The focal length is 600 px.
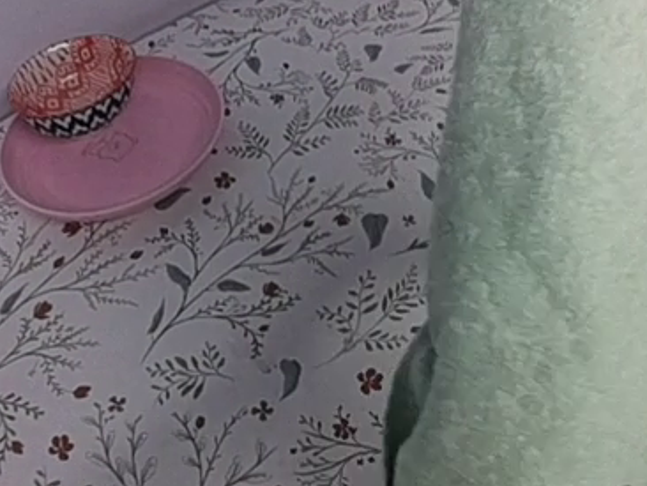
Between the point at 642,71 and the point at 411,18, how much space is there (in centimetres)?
50.6

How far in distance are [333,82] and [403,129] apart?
9.0 centimetres

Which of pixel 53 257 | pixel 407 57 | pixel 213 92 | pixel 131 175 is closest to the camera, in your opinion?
pixel 53 257

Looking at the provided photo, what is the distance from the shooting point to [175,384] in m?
0.364

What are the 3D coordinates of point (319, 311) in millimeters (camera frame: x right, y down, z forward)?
(-3, 45, 397)

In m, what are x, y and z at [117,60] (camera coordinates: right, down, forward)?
(-0.186, -0.162, 0.503)

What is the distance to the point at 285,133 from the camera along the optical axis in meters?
0.502

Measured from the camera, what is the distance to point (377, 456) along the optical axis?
1.101 ft

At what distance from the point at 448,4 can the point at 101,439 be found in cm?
56.5

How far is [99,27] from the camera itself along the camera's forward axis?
0.575 m

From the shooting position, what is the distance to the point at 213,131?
1.555 ft

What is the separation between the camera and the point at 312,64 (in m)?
0.563

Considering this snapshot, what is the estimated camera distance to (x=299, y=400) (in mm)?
359

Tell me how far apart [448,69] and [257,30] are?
0.664ft

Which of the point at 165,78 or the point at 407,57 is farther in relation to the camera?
the point at 407,57

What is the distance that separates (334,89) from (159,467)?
360 millimetres

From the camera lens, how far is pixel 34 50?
532 millimetres

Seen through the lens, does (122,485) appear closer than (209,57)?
Yes

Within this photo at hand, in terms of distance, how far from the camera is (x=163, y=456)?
33.5cm

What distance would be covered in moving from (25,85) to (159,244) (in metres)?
0.207

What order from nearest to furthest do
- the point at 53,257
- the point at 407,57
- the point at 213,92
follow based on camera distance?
the point at 53,257
the point at 213,92
the point at 407,57

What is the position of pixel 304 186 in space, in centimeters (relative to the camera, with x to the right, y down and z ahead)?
(-1.4, -4.4, 46.5)
